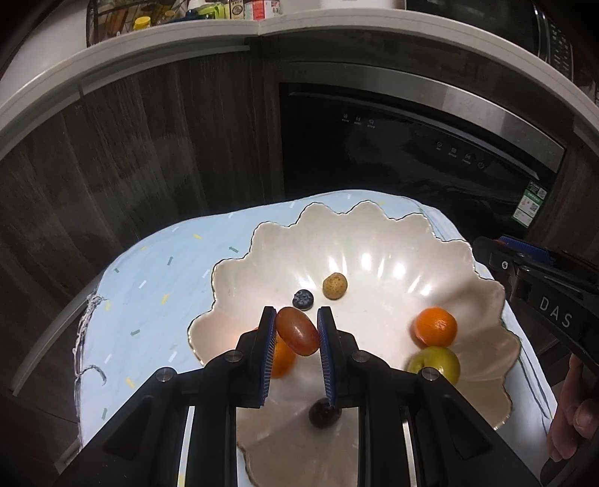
The camera is separated from pixel 386,232 by 25 centimetres.
Of pixel 244,355 and pixel 250,99, the one sitting further away is pixel 250,99.
Pixel 259,254 sits 23 centimetres from the camera.
Measured in 3D, the distance from pixel 313,274 to pixel 472,342 is 19 centimetres.
Comparing pixel 391,365 and pixel 313,274, the smaller distance from the camera belongs to pixel 391,365.
